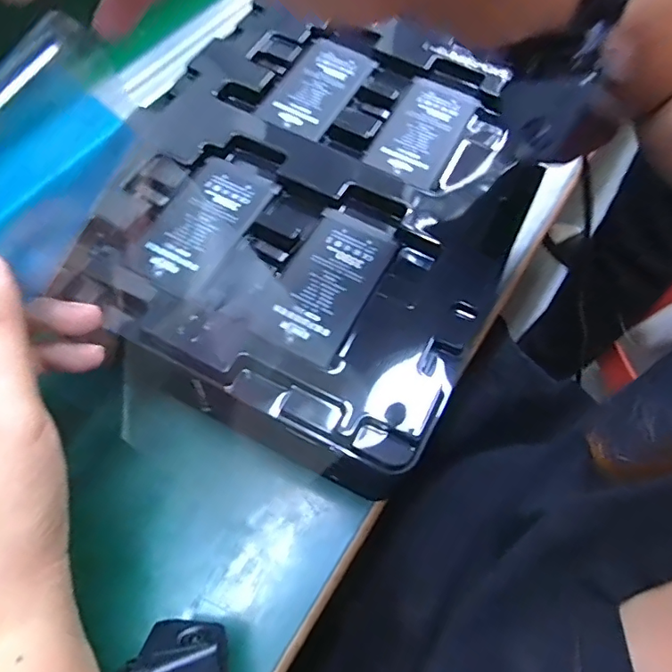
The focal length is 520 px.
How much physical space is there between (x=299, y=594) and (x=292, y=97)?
280 millimetres

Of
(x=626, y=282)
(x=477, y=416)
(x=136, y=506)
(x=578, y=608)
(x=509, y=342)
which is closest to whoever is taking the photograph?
(x=578, y=608)

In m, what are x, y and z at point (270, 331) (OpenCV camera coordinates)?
(-0.030, -0.002, 0.241)

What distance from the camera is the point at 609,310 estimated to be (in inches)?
33.05

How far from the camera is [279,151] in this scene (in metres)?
0.293

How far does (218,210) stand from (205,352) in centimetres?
8.6

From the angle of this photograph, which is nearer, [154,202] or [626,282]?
[154,202]

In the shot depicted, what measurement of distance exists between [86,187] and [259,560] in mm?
206

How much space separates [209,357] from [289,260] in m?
0.067

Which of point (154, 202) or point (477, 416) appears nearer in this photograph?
point (154, 202)

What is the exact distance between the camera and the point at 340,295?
0.832ft

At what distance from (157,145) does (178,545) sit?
0.210m

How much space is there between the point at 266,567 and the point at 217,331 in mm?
116

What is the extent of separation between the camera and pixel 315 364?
0.234 metres

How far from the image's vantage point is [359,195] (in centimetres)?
28.7

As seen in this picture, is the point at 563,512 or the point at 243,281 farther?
the point at 243,281

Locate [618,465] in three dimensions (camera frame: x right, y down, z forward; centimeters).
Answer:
(11.7, 5.4, 21.7)

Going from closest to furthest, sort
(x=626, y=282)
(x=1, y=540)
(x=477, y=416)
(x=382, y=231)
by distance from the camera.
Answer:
(x=1, y=540)
(x=382, y=231)
(x=477, y=416)
(x=626, y=282)

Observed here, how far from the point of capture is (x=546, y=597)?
8.33 inches

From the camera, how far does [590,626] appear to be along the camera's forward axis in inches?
7.88

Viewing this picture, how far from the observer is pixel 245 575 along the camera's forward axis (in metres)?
0.250

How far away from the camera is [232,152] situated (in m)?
0.294

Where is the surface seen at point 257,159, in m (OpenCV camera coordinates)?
(-0.045, -0.099, 0.295)
